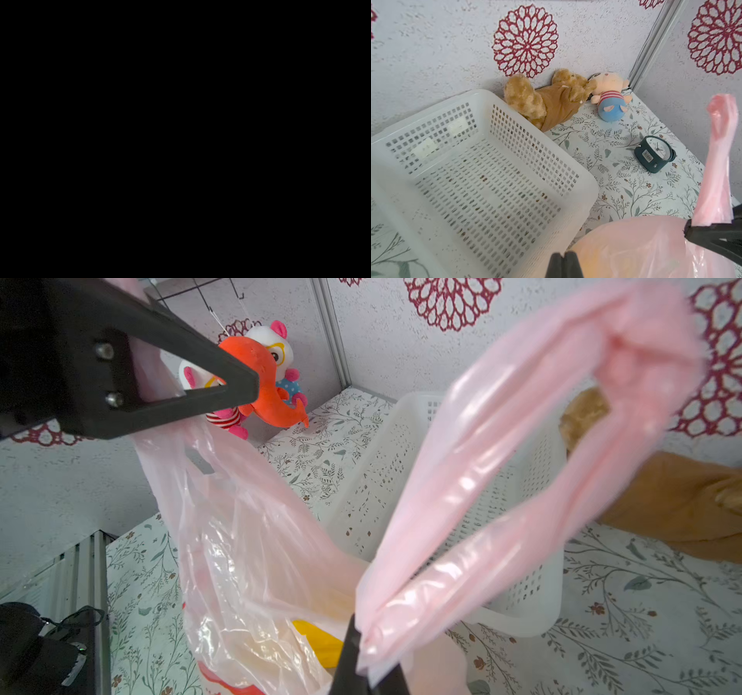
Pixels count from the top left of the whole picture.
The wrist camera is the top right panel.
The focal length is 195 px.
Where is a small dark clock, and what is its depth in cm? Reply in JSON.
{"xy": [655, 155], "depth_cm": 51.1}
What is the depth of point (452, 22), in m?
0.35
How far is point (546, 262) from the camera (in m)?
0.27
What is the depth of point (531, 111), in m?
0.42
